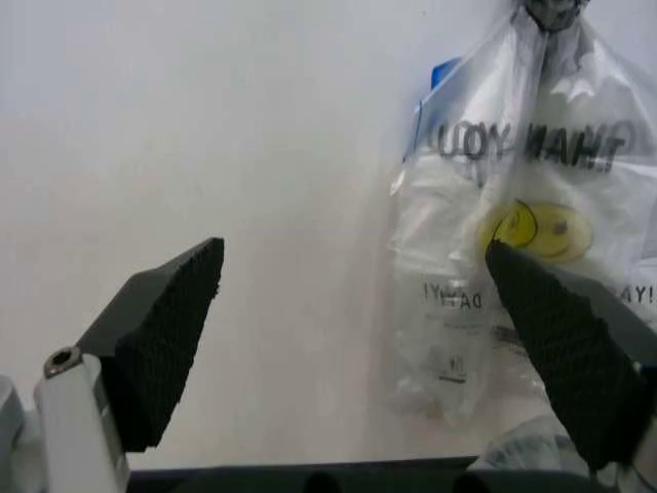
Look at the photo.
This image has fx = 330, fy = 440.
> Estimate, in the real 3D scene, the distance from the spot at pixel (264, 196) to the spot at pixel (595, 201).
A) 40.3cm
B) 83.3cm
A)
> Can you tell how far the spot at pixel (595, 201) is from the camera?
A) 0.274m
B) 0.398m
B)
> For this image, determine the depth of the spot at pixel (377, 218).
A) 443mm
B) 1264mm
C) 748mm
A)
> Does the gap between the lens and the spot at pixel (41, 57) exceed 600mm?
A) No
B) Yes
A)
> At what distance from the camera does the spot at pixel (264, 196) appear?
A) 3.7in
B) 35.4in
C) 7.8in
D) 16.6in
D)
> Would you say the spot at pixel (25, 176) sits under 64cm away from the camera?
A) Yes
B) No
A)
